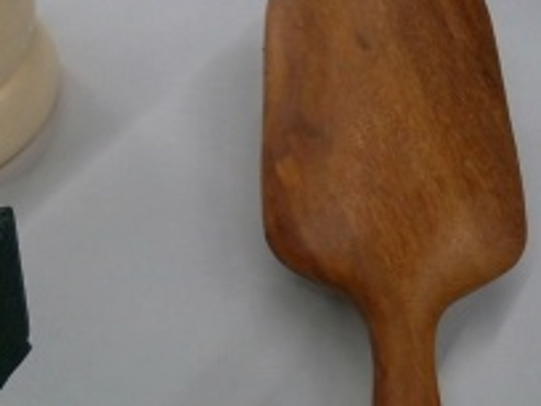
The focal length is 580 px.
1. Is the brush seen at 388,152 more than 25 centimeters from where the picture was taken? (yes/no)
No.
2. depth from camera for the spot at pixel 282,54
In cm, please.
Roughly 20.9 centimeters.
3. camera to the spot at pixel 149,152 distance pls
In cm, please.
Roughly 23.8 centimeters.
4. Check which of the spot at pixel 54,203 and the spot at pixel 86,11 is farther from the camera.
The spot at pixel 86,11.
